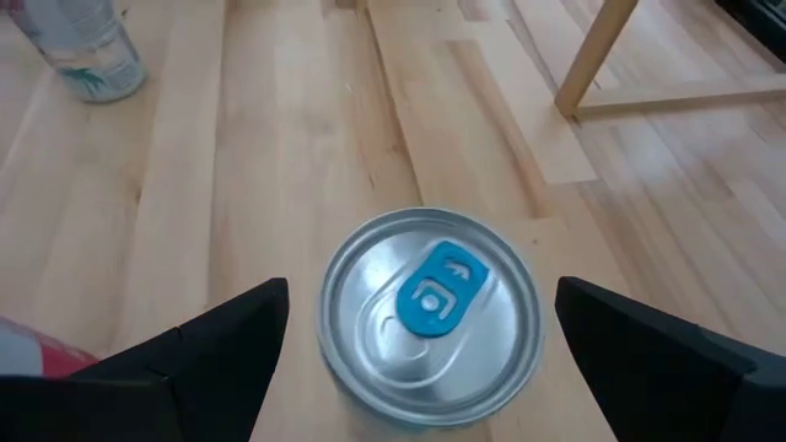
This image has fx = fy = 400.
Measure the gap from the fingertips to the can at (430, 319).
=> around 0.9 inches
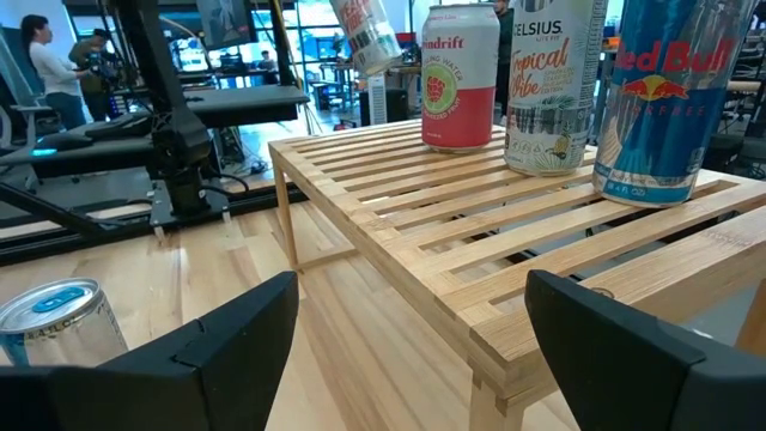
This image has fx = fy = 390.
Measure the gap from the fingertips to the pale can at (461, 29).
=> around 10.5 inches
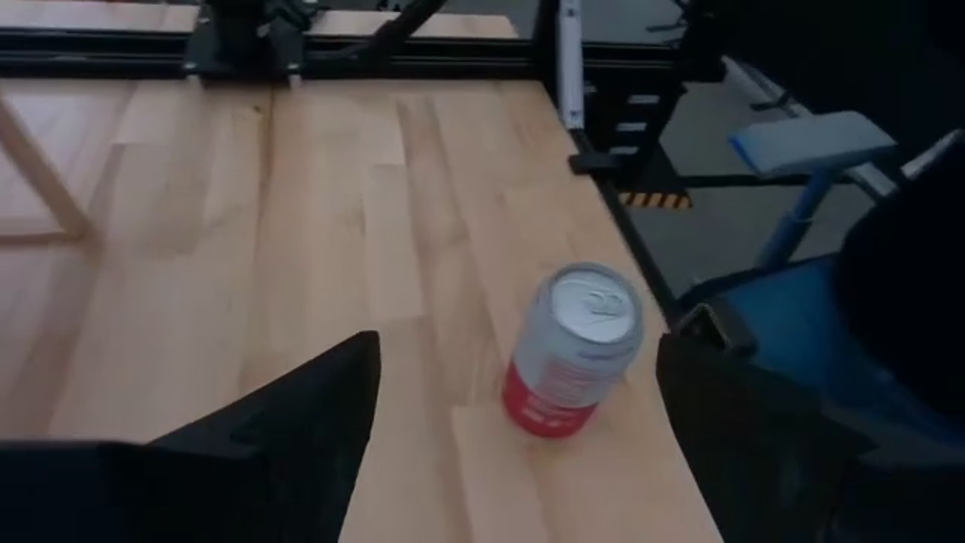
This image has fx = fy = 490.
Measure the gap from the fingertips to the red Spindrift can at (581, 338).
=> around 5.9 inches
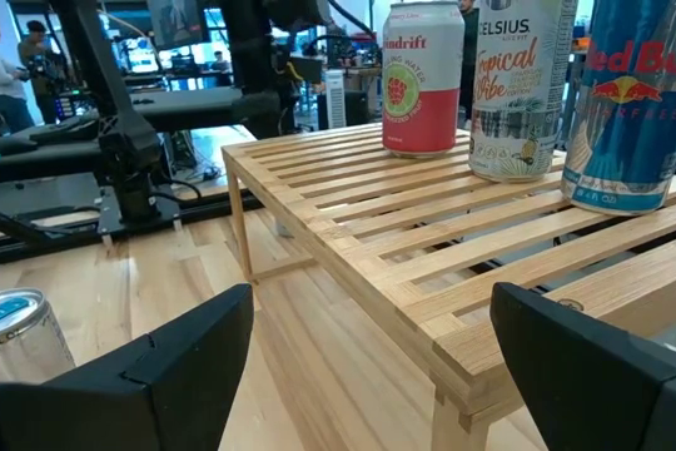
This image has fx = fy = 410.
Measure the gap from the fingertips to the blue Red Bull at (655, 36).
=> around 7.3 inches
